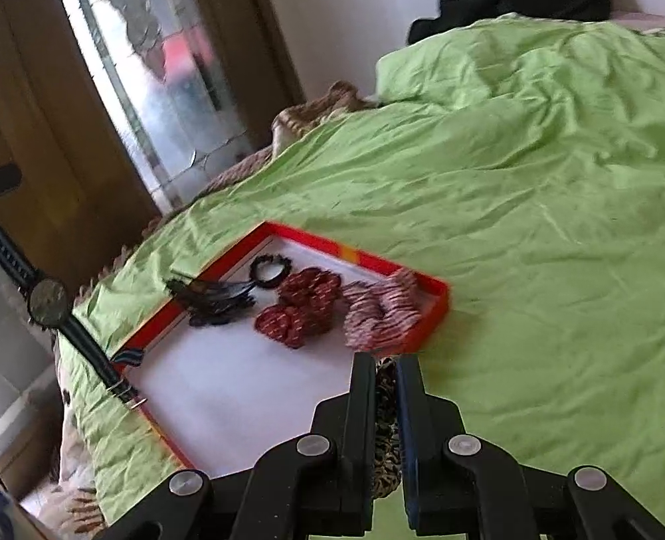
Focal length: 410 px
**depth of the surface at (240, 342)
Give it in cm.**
40.6

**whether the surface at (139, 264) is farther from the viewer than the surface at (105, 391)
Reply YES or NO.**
YES.

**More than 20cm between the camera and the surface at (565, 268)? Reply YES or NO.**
YES.

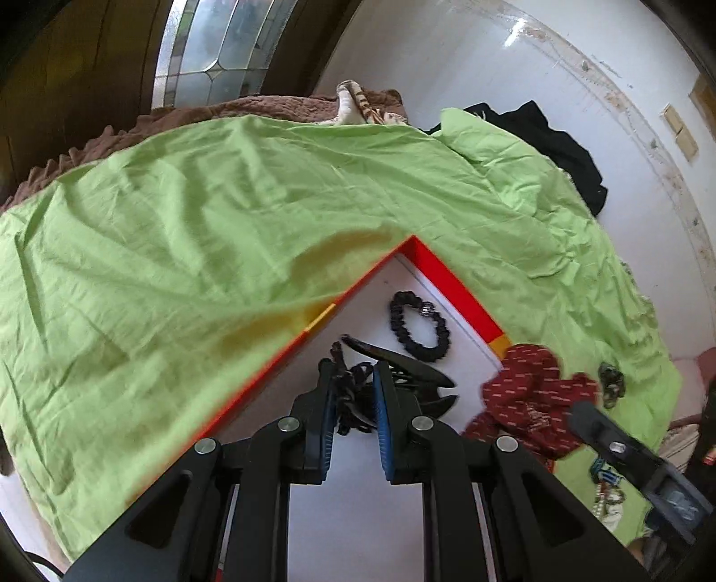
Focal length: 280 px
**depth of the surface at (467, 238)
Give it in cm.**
35.9

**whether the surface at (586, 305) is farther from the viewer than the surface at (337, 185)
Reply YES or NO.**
YES.

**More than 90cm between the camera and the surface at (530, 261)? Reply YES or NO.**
NO.

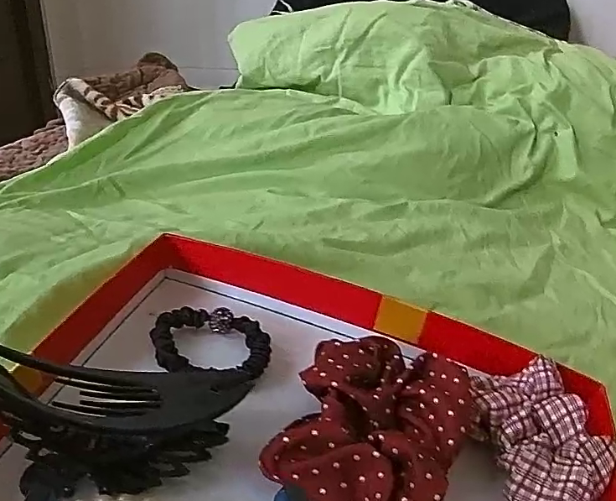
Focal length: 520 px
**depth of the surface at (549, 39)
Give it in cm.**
58.7

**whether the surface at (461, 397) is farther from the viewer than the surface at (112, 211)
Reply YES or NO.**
NO.

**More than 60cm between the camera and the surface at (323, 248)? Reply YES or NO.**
NO.

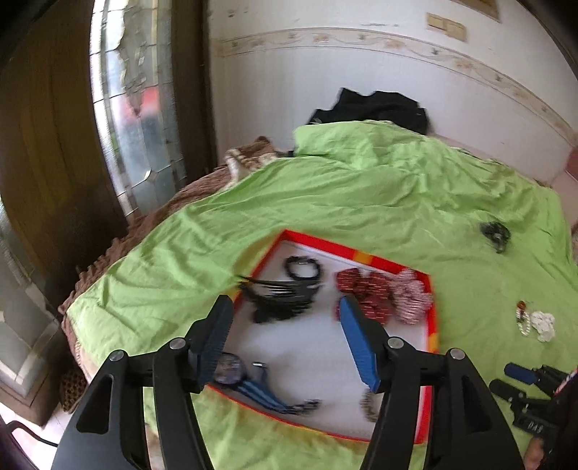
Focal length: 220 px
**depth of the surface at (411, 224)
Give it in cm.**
47.2

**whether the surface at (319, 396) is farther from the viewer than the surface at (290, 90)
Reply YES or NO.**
NO.

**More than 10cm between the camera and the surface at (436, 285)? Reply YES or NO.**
YES.

